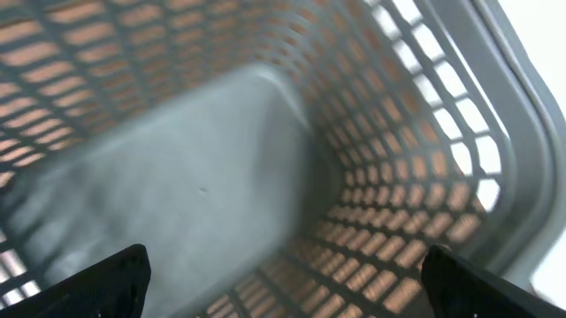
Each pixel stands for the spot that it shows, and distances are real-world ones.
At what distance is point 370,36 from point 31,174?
1.229 ft

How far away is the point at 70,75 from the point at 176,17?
3.65 inches

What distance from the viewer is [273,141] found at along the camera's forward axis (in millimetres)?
401

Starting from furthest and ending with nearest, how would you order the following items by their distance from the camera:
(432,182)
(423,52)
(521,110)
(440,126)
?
(432,182)
(440,126)
(423,52)
(521,110)

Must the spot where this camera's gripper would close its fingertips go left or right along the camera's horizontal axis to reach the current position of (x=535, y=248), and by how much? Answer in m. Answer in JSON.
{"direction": "right", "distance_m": 0.158}

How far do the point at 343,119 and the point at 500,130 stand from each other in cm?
17.4

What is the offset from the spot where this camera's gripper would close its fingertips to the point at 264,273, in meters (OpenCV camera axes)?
(-0.023, 0.098, 0.236)

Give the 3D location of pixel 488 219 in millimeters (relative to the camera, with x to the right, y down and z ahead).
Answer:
(155, 46, 217)

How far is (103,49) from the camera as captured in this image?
214mm

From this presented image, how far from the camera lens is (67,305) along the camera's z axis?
0.211ft

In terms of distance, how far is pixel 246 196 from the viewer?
37.5 centimetres

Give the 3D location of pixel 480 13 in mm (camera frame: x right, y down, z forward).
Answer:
(135, -101, 197)

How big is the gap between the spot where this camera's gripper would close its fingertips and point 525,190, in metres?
0.207

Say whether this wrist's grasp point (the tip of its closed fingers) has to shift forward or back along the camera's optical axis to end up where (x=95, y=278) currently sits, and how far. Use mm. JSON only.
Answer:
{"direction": "back", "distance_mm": 22}

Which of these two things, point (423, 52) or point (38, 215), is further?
point (38, 215)

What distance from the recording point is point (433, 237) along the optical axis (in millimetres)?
242

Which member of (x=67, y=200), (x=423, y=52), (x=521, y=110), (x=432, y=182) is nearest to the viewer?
(x=521, y=110)

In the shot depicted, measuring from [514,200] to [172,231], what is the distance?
0.333 metres

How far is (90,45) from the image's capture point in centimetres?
20.4

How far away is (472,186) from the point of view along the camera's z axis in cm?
24.7

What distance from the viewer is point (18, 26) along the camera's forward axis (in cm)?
16.3

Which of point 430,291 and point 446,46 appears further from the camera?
point 446,46

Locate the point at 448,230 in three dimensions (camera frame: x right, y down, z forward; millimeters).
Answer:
(136, 59, 238)

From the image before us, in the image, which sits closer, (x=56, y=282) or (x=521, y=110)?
(x=521, y=110)

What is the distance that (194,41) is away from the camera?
0.886 ft

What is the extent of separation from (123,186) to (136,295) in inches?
10.90

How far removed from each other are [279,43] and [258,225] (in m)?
0.232
